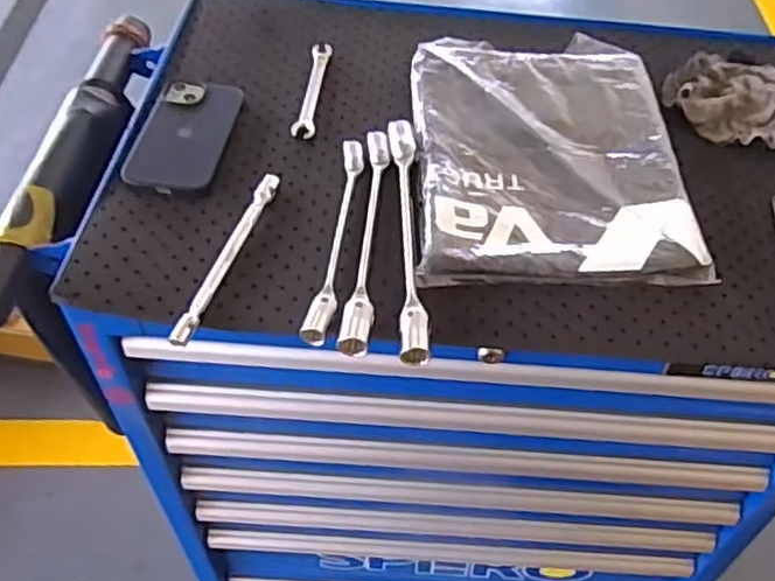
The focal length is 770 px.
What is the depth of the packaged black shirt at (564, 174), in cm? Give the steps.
Edges: (415, 271), (716, 271)
Actual size across the view ≈ 27.9 cm
Apparent size = 716 - 415 = 301 px
Distance from the camera = focal length · actual size / apparent size = 770 · 27.9 / 301 = 71.4 cm
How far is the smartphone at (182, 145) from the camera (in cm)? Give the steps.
Edges: (208, 83), (163, 194)
Actual size across the view ≈ 10.8 cm
Apparent size = √((208 - 163)² + (194 - 83)²) = 120 px
Distance from the camera = focal length · actual size / apparent size = 770 · 10.8 / 120 = 69.3 cm
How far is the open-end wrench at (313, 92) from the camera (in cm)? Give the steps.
Edges: (326, 43), (300, 140)
Actual size across the view ≈ 9.8 cm
Apparent size = √((326 - 300)² + (140 - 43)²) = 100 px
Distance from the camera = focal length · actual size / apparent size = 770 · 9.8 / 100 = 75.5 cm
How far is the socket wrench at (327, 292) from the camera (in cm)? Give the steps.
Edges: (359, 141), (313, 345)
Actual size across the view ≈ 17.2 cm
Apparent size = √((359 - 313)² + (345 - 141)²) = 209 px
Distance from the camera = focal length · actual size / apparent size = 770 · 17.2 / 209 = 63.4 cm
